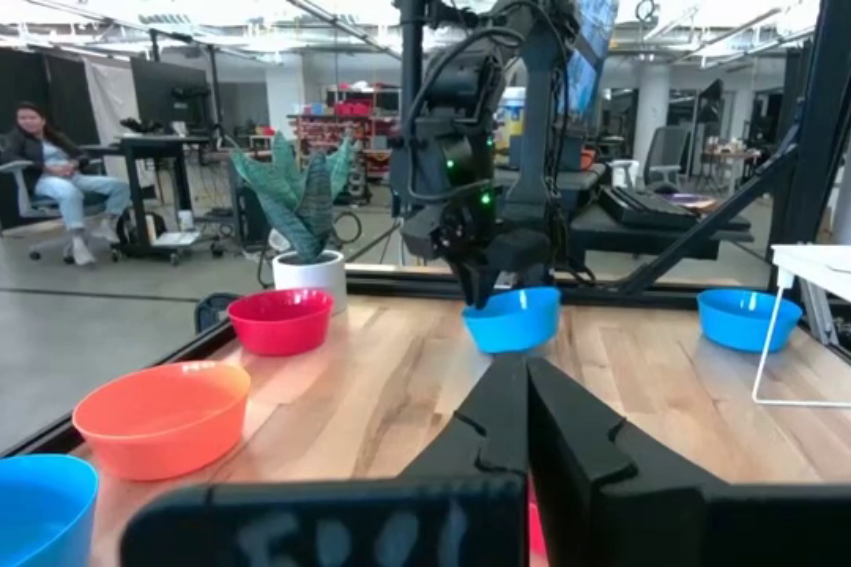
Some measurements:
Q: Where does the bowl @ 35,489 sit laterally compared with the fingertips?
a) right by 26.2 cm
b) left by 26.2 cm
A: b
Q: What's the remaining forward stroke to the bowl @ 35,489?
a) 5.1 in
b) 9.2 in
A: a
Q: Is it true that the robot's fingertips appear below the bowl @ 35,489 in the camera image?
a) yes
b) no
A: b
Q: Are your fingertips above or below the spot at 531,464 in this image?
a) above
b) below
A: a
